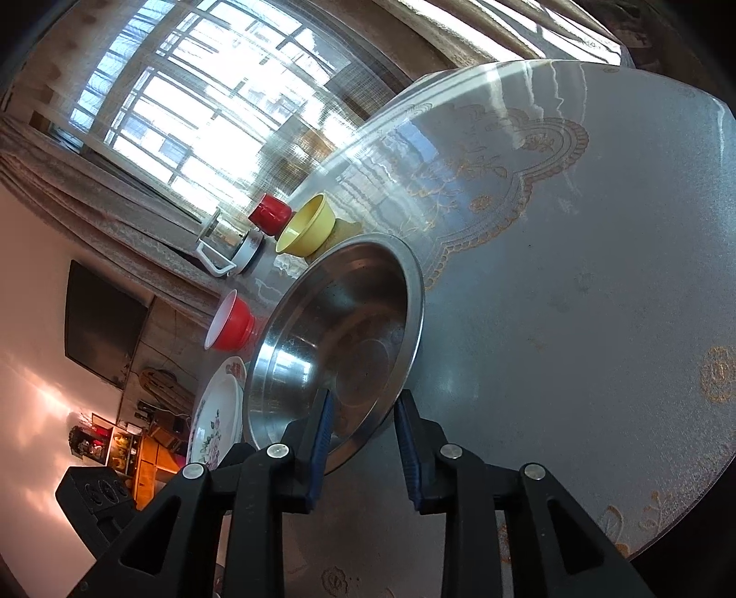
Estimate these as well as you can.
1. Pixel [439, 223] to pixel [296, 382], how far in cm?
18.3 cm
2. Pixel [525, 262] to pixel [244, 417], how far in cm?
23.0 cm
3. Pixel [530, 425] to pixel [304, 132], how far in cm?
115.0 cm
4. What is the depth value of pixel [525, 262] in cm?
15.4 cm
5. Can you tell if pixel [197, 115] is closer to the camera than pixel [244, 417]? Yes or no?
No
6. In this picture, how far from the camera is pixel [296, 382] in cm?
22.7 cm
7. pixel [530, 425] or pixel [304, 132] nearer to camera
Pixel [530, 425]
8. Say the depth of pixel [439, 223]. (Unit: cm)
23.2 cm
